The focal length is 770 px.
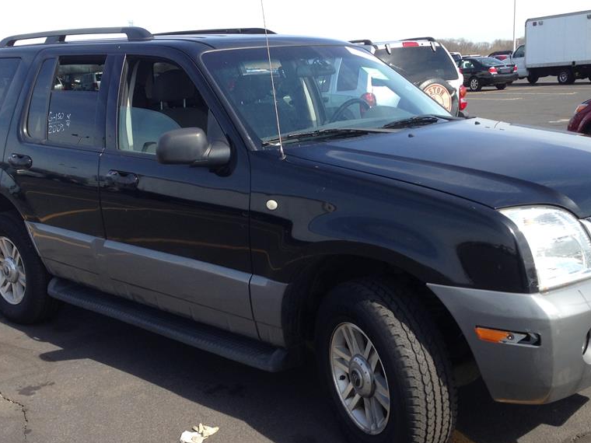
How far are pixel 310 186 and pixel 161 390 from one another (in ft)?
5.62

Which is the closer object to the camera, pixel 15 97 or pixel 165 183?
pixel 165 183

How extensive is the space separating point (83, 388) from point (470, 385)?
2.25 meters

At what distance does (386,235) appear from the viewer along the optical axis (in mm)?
3195

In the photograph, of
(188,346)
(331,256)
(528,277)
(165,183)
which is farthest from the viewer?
(188,346)

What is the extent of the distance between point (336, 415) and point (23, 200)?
2833 millimetres

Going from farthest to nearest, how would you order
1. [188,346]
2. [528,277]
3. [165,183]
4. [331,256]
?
1. [188,346]
2. [165,183]
3. [331,256]
4. [528,277]

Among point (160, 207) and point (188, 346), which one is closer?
point (160, 207)

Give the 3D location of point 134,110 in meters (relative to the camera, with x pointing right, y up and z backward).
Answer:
(-0.94, 0.65, -4.56)

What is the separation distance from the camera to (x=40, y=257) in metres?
5.42

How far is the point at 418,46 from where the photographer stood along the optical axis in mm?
12818

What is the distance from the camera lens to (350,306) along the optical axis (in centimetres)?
337

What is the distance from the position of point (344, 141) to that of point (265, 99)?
537mm

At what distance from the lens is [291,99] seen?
4.23 metres

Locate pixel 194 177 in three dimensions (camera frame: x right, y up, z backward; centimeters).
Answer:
(-52, 23, -404)

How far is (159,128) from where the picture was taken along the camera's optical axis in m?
4.41

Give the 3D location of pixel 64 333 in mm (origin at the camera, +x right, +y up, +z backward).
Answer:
(-1660, -804, -5626)

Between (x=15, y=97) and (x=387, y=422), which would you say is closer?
(x=387, y=422)

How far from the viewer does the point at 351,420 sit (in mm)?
3565

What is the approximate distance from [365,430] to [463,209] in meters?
1.16

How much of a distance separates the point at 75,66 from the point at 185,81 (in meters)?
1.15

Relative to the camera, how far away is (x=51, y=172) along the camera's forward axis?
4989mm

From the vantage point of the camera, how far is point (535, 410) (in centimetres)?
388
